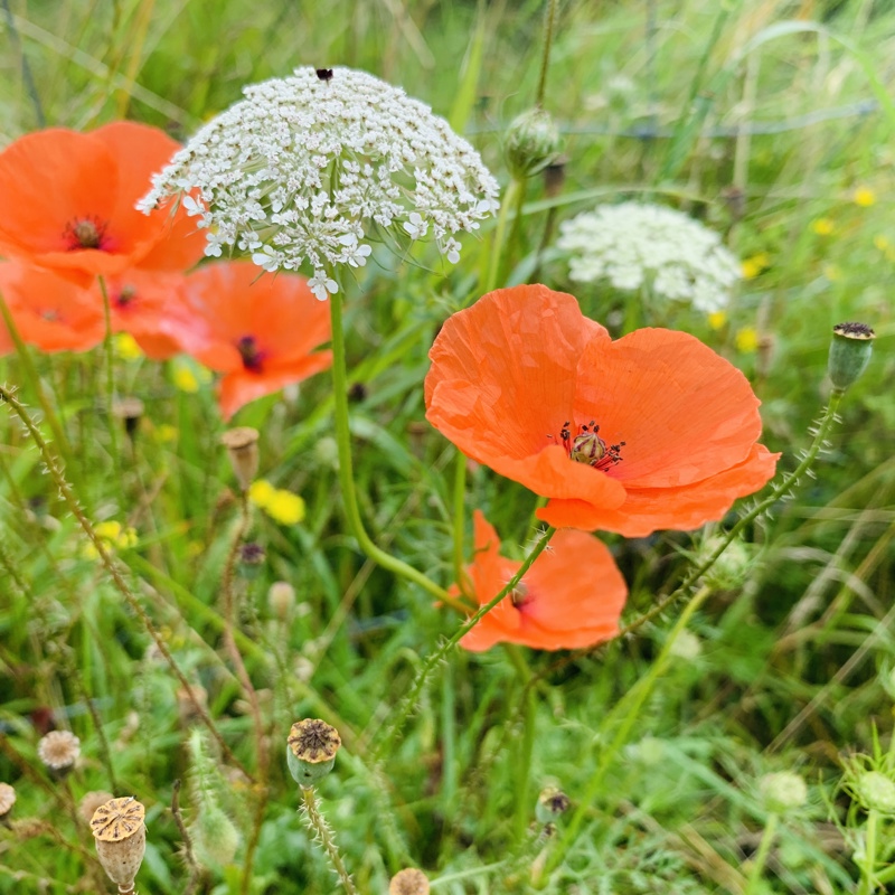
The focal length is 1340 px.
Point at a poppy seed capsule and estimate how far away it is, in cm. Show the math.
Pixel: (120, 839)
Edges: (119, 799), (122, 892)
Span in the image = sqrt((122 - 119)^2 + (892 - 799)^2) = 93 px
Physical span: about 1.6 cm
Distance from the camera = focal length * physical span / span in the image = 1340 * 1.6 / 93 = 23.1 cm
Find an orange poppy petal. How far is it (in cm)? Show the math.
Pixel: (669, 502)
Edges: (539, 518), (772, 476)
Span in the image = sqrt((772 - 539)^2 + (518 - 476)^2) = 237 px
Physical span: about 4.4 cm
Distance from the camera = focal length * physical span / span in the image = 1340 * 4.4 / 237 = 24.9 cm
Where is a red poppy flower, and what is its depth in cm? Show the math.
Pixel: (596, 413)
Edges: (432, 352), (768, 477)
Span in the image = sqrt((768 - 432)^2 + (477 - 352)^2) = 358 px
Physical span: about 7.2 cm
Distance from the camera = focal length * physical span / span in the image = 1340 * 7.2 / 358 = 26.9 cm
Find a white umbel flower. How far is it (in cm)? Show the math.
Pixel: (326, 172)
Edges: (154, 179), (487, 172)
Span in the image = sqrt((487 - 154)^2 + (179 - 172)^2) = 333 px
Physical span: about 6.5 cm
Distance from the camera = focal length * physical span / span in the image = 1340 * 6.5 / 333 = 26.2 cm
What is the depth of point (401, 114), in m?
0.27
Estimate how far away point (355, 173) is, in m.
0.26
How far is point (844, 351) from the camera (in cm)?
26.0
